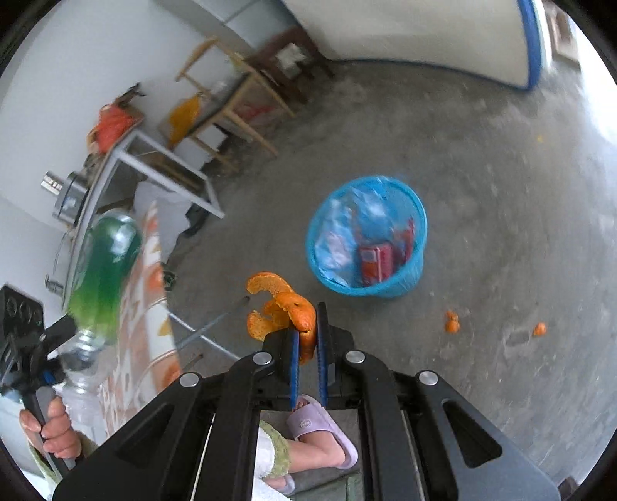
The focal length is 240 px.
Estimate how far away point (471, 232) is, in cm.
48.7
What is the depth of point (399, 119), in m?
0.754
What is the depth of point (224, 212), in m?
1.277
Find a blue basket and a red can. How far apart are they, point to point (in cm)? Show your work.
Blue basket: at (401, 195), depth: about 41.5 cm
Red can: at (378, 256), depth: about 45.2 cm
Offset across the image: about 12.2 cm
Depth offset = 45.2 - 41.5 = 3.7 cm
Distance = sqrt(offset across the image^2 + depth offset^2) = sqrt(12.2^2 + 3.7^2) = 12.7 cm
